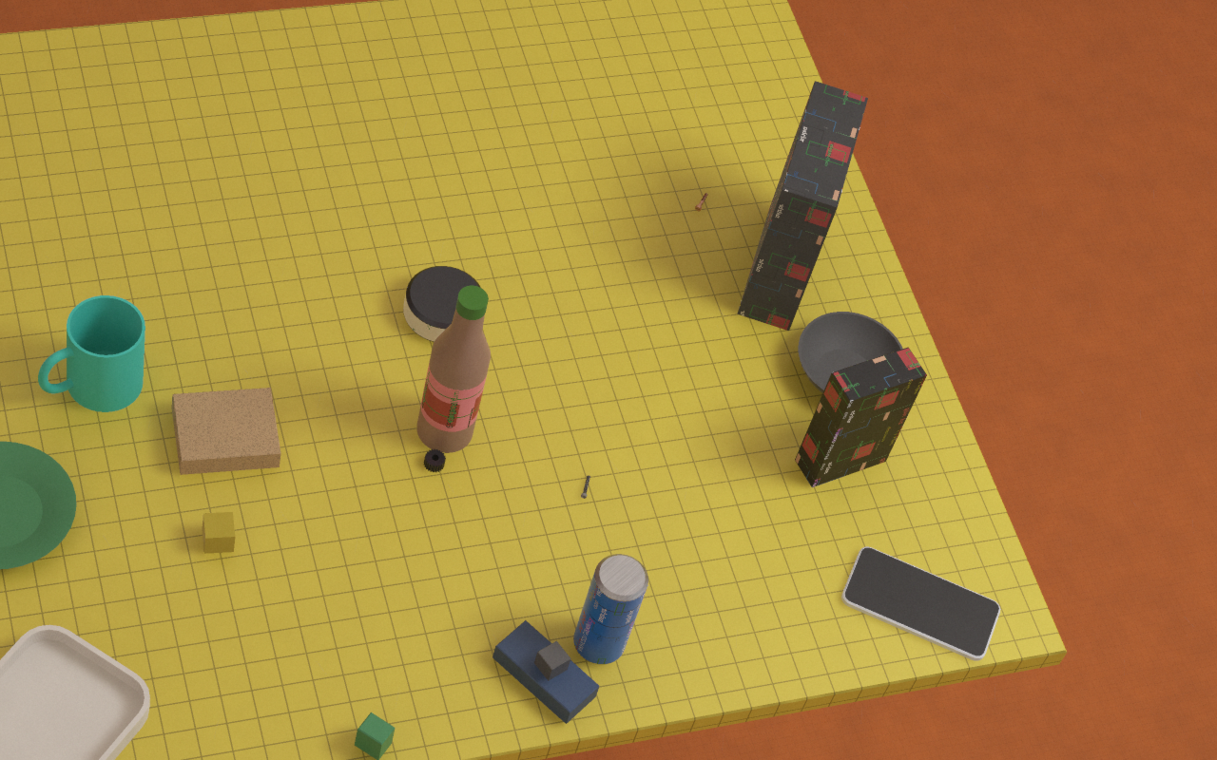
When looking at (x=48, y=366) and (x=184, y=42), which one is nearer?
(x=48, y=366)

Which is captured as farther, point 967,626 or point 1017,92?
point 1017,92

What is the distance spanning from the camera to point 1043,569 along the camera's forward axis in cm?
369.5

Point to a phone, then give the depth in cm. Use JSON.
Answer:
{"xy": [921, 603], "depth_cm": 260.4}

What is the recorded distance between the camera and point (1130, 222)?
162.60 inches

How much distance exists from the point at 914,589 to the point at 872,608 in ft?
0.18

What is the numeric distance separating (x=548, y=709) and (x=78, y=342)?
617 millimetres

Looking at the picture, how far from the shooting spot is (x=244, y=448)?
2.55 meters

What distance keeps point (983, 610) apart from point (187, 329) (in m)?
0.89

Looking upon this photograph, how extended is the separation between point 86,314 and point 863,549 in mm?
841

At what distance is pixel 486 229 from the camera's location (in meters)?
2.80

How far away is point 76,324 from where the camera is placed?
100.24 inches

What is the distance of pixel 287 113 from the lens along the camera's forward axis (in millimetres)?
2851

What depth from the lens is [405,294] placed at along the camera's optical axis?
270.1cm

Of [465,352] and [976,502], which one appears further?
[976,502]

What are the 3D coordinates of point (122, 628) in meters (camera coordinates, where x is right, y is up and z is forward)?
(-0.474, -0.242, 2.435)

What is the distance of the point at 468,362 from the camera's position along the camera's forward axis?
250.0 cm

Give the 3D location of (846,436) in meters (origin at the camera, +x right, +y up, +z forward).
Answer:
(0.249, -0.059, 2.610)
